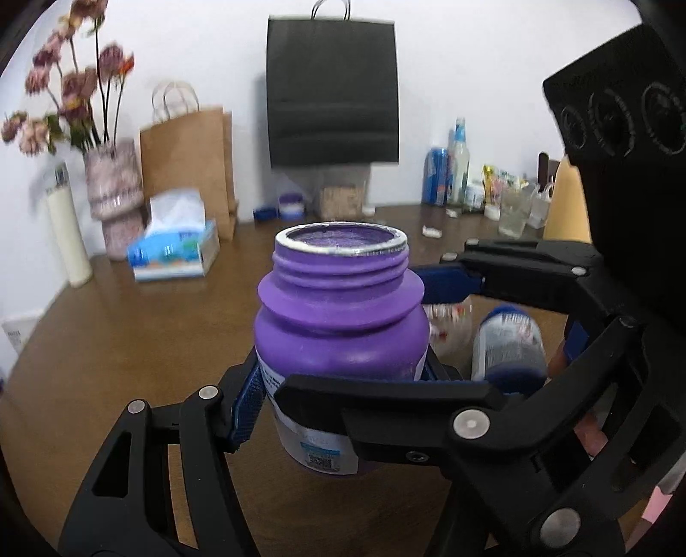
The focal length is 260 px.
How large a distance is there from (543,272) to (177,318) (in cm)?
33.6

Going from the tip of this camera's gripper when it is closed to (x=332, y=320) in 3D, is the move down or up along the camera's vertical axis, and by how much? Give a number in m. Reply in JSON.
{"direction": "up", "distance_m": 0.023}

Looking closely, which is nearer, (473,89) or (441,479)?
(441,479)

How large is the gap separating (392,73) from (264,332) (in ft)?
1.752

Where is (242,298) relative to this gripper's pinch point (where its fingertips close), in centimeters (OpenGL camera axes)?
(-12.2, 0.3, -17.7)

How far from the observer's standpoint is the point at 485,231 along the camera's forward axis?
532 mm

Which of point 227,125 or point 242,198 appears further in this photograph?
point 242,198

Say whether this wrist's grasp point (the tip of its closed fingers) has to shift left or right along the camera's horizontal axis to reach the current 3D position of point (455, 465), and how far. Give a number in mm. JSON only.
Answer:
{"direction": "right", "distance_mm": 22}

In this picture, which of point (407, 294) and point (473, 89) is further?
point (473, 89)

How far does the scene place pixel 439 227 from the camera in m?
0.543

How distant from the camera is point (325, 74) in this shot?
1.252ft

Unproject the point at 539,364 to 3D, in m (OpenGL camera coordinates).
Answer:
(0.134, -0.062, -0.134)

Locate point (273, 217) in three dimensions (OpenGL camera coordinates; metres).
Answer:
(-0.154, 0.125, -0.576)

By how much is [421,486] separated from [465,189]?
76.1 centimetres

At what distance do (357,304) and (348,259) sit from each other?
0.040 ft

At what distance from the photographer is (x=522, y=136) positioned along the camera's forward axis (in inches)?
28.64

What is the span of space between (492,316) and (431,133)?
62.3cm

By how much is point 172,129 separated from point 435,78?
2.198ft

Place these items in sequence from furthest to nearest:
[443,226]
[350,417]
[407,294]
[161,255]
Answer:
[443,226], [161,255], [407,294], [350,417]

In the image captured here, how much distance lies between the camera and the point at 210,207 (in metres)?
0.446

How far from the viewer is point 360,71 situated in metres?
0.389

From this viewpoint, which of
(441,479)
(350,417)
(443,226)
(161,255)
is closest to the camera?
(350,417)

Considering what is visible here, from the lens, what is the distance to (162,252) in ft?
1.051

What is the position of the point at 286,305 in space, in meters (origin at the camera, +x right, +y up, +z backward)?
(-0.015, -0.009, -0.071)

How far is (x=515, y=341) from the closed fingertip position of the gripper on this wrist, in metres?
0.128

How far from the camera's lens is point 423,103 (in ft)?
1.914

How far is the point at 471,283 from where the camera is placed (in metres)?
0.106
